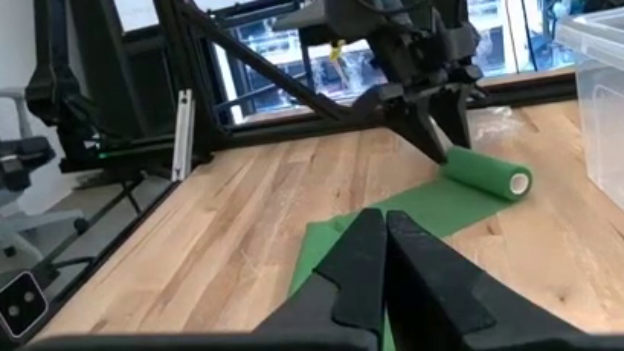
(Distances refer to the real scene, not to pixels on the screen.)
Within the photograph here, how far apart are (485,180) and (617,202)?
0.116m

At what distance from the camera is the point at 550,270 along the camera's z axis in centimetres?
36.5

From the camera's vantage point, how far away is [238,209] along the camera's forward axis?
1.935 feet

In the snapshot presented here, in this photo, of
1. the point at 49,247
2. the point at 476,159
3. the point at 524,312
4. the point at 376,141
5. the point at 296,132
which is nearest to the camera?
the point at 524,312

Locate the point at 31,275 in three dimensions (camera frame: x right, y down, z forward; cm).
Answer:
(-24.4, 8.7, 44.7)

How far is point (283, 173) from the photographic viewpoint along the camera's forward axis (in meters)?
0.667

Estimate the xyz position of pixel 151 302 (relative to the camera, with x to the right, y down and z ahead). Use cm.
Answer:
(-14.0, 11.2, 44.8)

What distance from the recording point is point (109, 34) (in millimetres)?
2728

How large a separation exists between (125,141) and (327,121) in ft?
1.236

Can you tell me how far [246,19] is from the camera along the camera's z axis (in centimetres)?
328.4

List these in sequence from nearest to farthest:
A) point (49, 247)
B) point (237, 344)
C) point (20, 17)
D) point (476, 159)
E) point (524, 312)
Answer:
point (237, 344)
point (524, 312)
point (476, 159)
point (49, 247)
point (20, 17)

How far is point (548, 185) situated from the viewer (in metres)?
0.478

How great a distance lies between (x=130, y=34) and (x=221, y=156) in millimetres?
2302

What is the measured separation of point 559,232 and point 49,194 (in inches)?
122.74

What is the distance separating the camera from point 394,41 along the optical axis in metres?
0.512

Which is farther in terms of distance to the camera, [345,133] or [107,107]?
[107,107]

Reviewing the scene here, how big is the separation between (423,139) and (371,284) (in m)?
0.474

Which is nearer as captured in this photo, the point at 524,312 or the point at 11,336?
the point at 524,312

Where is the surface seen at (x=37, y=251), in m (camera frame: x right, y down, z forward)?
(-1.270, 0.347, 2.365)

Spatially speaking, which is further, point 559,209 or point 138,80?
point 138,80

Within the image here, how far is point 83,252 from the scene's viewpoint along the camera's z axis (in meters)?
0.581

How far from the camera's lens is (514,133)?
0.609 meters

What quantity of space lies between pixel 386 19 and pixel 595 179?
260 mm
